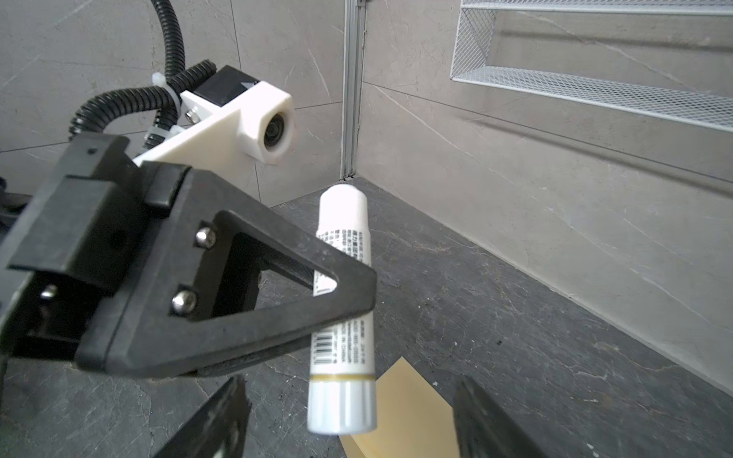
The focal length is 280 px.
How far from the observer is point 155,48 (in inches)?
17.90

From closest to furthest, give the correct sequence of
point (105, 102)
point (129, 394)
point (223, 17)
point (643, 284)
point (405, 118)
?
point (105, 102) → point (129, 394) → point (643, 284) → point (223, 17) → point (405, 118)

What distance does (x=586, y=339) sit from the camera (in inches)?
17.05

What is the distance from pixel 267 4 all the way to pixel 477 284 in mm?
640

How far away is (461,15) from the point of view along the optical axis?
0.395 meters

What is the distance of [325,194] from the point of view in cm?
13.6

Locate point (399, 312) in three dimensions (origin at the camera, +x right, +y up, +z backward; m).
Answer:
(0.049, -0.123, -0.441)

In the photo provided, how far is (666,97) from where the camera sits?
32.7cm

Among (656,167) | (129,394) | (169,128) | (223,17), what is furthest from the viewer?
(223,17)

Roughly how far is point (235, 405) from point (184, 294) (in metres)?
0.035

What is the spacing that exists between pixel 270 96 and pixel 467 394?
0.501 ft

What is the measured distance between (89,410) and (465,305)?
1.652ft

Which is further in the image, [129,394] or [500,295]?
[500,295]

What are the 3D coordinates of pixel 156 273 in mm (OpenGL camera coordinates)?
(-66, -13, -84)

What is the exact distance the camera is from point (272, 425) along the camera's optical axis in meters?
0.306

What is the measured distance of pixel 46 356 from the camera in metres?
0.076

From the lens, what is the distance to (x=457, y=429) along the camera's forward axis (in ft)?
0.306

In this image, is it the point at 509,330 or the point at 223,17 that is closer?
the point at 509,330

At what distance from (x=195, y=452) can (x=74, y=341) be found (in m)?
0.055

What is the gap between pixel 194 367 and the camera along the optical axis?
0.085 m

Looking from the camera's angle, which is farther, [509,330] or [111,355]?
[509,330]

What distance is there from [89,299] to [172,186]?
0.040 meters

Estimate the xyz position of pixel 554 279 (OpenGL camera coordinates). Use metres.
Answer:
(0.343, -0.087, -0.532)
